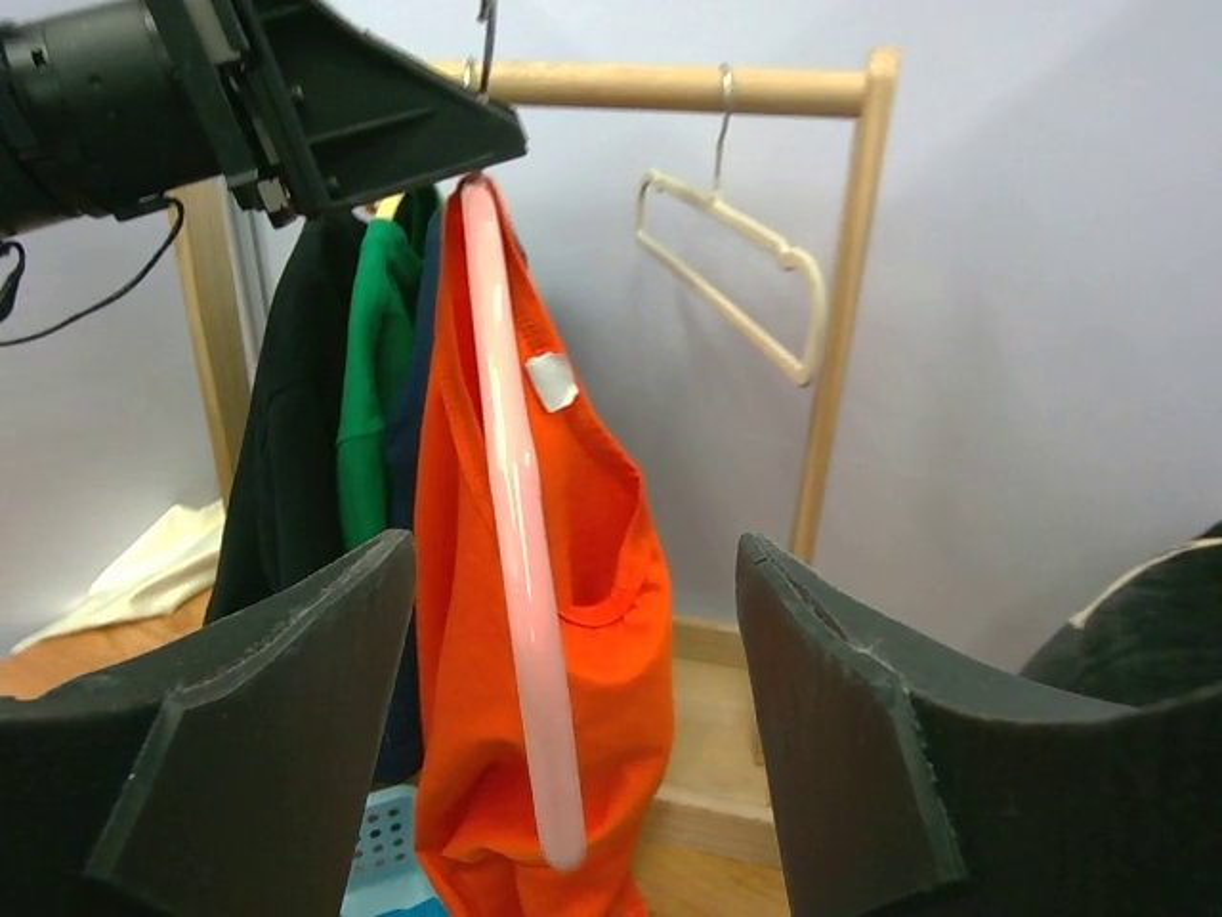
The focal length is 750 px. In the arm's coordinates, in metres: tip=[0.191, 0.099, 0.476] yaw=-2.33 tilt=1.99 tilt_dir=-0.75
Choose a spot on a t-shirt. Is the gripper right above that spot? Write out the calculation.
T-shirt: at (388, 276)
Spot straight below the gripper: (569, 700)
Gap right in the image ≈ -0.125 m
Gap up in the image ≈ 0.332 m
Image right, in the arm's axes = (cos(yaw), sin(yaw)) = (cos(-2.33), sin(-2.33)) = (-0.688, -0.725)
Image up, in the arm's axes = (-sin(yaw), cos(yaw)) = (0.725, -0.688)
Move = gap right × image right + gap up × image up = -0.125 × (-0.688, -0.725) + 0.332 × (0.725, -0.688) = (0.327, -0.138) m
Target = tip + move = (0.191, 0.099) + (0.327, -0.138) = (0.518, -0.039) m
Length of the move = √(0.327² + (-0.138)²) = 0.355 m
Lined up (within 0.02 m)? 0.355 ≥ 0.02, so no
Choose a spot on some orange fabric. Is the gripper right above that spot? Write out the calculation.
Orange fabric: at (478, 839)
Spot straight below the gripper: (569, 700)
Gap right in the image ≈ -0.051 m
Gap up in the image ≈ 0.144 m (measured parallel to the ground, though from here the point appears below the landing spot)
Image right, in the arm's axes = (cos(yaw), sin(yaw)) = (cos(-2.33), sin(-2.33)) = (-0.688, -0.725)
Image up, in the arm's axes = (-sin(yaw), cos(yaw)) = (0.725, -0.688)
Move = gap right × image right + gap up × image up = -0.051 × (-0.688, -0.725) + 0.144 × (0.725, -0.688) = (0.139, -0.062) m
Target = tip + move = (0.191, 0.099) + (0.139, -0.062) = (0.330, 0.037) m
Length of the move = √(0.139² + (-0.062)²) = 0.152 m
Lined up (within 0.02 m)? 0.152 ≥ 0.02, so no
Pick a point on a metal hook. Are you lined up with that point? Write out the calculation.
Metal hook: at (728, 75)
Spot straight below the gripper: (569, 700)
Gap right in the image ≈ 0.082 m
Gap up in the image ≈ 0.405 m
Image right, in the arm's axes = (cos(yaw), sin(yaw)) = (cos(-2.33), sin(-2.33)) = (-0.688, -0.725)
Image up, in the arm's axes = (-sin(yaw), cos(yaw)) = (0.725, -0.688)
Move = gap right × image right + gap up × image up = 0.082 × (-0.688, -0.725) + 0.405 × (0.725, -0.688) = (0.237, -0.338) m
Target = tip + move = (0.191, 0.099) + (0.237, -0.338) = (0.428, -0.239) m
Length of the move = √(0.237² + (-0.338)²) = 0.413 m
Lined up (within 0.02 m)? 0.413 ≥ 0.02, so no
